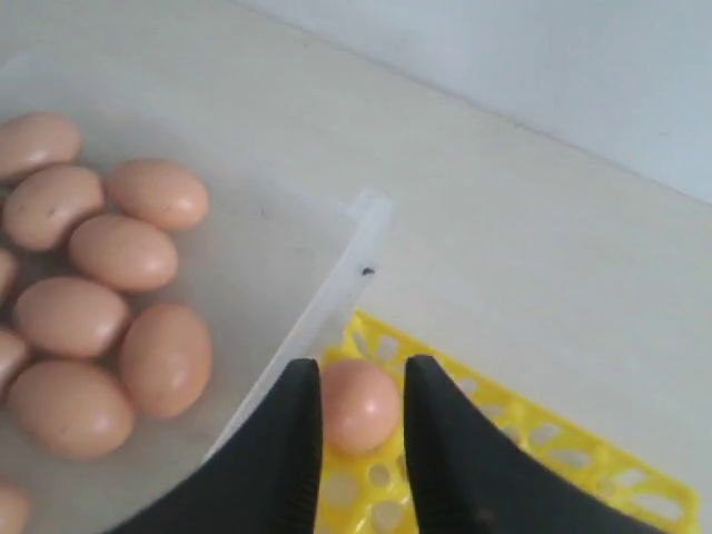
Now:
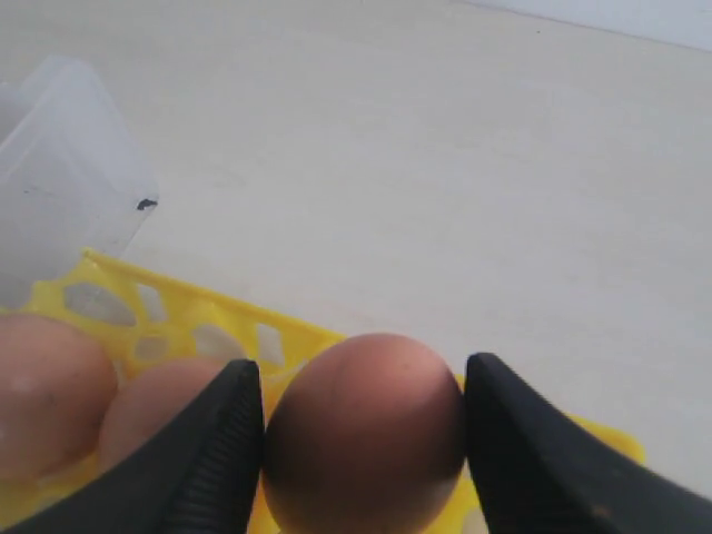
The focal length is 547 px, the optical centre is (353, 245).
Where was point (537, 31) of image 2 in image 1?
[646, 188]
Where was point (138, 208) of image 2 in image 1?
[363, 274]
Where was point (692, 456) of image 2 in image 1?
out of view
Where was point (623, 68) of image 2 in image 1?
[704, 231]
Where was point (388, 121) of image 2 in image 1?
[535, 240]
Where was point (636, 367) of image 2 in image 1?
[687, 453]
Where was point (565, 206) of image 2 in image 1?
[653, 330]
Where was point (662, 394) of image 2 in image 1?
[701, 473]
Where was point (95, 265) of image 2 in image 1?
[361, 320]
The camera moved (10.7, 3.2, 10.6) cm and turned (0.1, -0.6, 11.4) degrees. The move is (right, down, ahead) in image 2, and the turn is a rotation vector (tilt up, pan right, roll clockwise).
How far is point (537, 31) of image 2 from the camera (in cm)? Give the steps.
In image 1: (646, 188)
Lens distortion: small
Corrected for the turn = (646, 188) rotated by (-0.1, 0.6, -11.4) degrees = (636, 131)
Parallax in y = 131 - 31 = 100 px
Pixels from centre = 131 - 245 = -114 px
Depth = (focal length * move down - pixels from centre * move ahead) / parallax = (547 * 3.2 - (-114) * 10.6) / 100 = (1750.4 - (-1208.4)) / 100 = 2958.8 / 100 = 29.6 cm
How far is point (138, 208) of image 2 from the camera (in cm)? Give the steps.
In image 1: (363, 274)
Lens distortion: small
Corrected for the turn = (363, 274) rotated by (-0.1, 0.6, -11.4) degrees = (374, 272)
Parallax in x = 374 - 138 = 236 px
Pixels from centre = 374 - 353 = 21 px
Depth = (focal length * move right - pixels from centre * move ahead) / parallax = (547 * 10.7 - 21 * 10.6) / 236 = (5852.9 - 222.6) / 236 = 5630.3 / 236 = 23.9 cm
